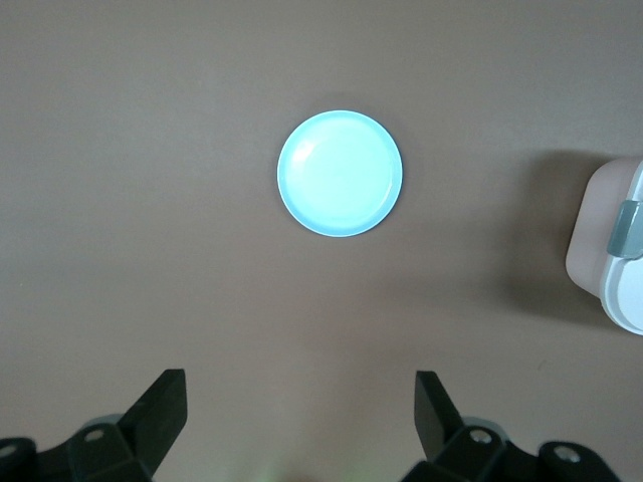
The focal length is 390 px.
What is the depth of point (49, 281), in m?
0.66
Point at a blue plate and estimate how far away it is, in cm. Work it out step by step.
Location: (340, 163)
Endpoints: (339, 110), (339, 236)
Apparent size = 236 - 110 = 126 px
Actual size ≈ 18.6 cm
Depth = focal length · actual size / apparent size = 390 · 18.6 / 126 = 57.6 cm
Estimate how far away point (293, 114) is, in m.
0.59
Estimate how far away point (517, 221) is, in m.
0.59
